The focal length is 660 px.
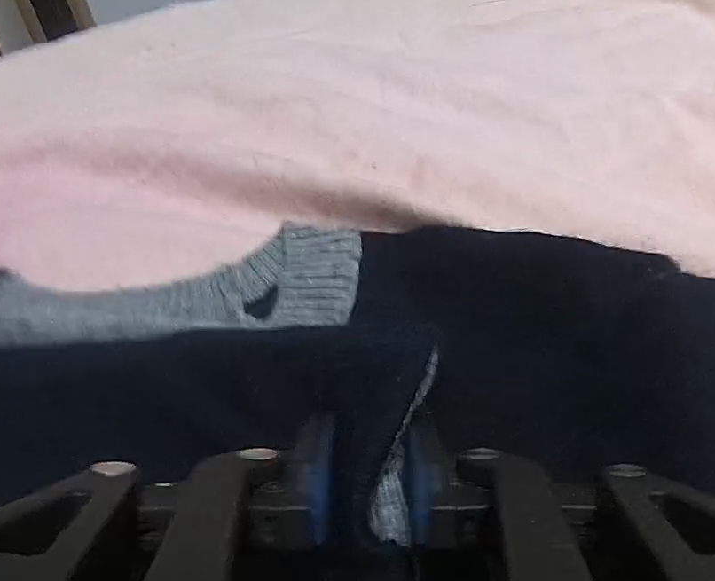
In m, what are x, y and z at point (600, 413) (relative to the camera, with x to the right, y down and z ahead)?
(0.059, 0.030, 0.152)

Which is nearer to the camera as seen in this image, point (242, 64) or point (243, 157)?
point (243, 157)

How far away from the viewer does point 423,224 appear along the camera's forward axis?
232mm

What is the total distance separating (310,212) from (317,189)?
0.010m

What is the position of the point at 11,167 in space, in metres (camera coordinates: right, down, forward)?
(-0.224, -0.078, 0.385)

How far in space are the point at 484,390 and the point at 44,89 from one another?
46.6 cm

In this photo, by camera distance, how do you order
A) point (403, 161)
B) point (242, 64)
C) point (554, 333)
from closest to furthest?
1. point (554, 333)
2. point (403, 161)
3. point (242, 64)

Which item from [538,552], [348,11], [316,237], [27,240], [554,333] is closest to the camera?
[538,552]

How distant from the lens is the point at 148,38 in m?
0.514

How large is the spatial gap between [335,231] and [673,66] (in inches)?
7.42

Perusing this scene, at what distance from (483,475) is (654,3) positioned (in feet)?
1.184

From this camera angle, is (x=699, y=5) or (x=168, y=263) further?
(x=699, y=5)

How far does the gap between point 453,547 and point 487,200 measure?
0.534 ft

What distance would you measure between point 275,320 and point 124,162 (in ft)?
0.573

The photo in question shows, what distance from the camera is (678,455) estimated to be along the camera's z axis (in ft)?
0.445

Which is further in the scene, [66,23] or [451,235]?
[66,23]

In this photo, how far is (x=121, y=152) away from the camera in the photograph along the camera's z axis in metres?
0.341

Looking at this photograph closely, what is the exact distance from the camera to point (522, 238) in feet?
0.650

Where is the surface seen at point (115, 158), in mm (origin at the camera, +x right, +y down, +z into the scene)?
(-132, -71, 341)

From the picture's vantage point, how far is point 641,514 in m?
0.077

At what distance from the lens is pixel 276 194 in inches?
10.75

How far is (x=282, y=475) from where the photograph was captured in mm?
100

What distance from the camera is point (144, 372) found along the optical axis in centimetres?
18.2
